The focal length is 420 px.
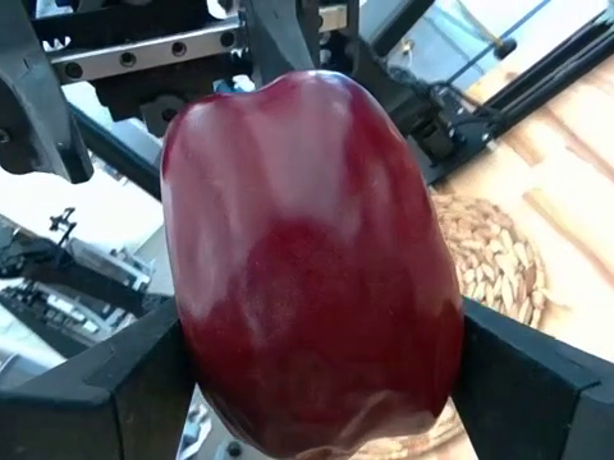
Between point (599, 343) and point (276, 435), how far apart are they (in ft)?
1.290

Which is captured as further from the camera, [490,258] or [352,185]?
[490,258]

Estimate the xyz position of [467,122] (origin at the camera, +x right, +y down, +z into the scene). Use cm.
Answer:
(24.3, -16.4, 64.6)

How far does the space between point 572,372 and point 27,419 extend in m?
0.073

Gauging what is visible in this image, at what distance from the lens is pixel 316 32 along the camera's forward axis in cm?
16.7

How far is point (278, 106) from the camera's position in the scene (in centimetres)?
7.3

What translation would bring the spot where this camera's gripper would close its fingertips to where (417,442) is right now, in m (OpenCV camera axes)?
(0.107, 0.194, 0.308)

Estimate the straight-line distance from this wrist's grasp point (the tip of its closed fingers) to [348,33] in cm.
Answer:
13.6

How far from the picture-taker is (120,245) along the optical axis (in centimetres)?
446.1

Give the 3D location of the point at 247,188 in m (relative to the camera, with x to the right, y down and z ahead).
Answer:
(-0.010, -0.007, 0.071)

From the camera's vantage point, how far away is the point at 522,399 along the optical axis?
0.239 feet

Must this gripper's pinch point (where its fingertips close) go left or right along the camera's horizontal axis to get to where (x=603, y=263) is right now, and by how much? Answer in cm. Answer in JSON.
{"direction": "right", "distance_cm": 27.8}

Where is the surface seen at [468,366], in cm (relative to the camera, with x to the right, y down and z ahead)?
(3.4, 2.9, 8.9)

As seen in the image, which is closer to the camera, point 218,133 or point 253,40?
point 218,133

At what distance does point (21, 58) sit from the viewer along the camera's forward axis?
0.117m

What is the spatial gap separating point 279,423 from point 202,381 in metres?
0.018

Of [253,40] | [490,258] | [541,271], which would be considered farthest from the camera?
[490,258]

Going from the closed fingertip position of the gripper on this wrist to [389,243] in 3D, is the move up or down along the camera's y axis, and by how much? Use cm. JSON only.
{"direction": "up", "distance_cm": 1.7}

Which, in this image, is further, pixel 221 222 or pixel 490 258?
pixel 490 258

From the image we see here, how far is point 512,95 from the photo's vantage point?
641 millimetres

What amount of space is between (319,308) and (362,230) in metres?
0.015

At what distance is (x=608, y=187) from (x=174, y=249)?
1.676 feet

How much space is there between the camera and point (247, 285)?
0.071 metres

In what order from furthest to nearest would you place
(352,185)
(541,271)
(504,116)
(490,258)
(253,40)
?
1. (504,116)
2. (490,258)
3. (541,271)
4. (253,40)
5. (352,185)

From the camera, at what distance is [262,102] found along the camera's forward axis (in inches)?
2.92

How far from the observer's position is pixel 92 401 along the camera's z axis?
2.07 inches

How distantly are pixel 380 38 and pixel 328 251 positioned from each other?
944 millimetres
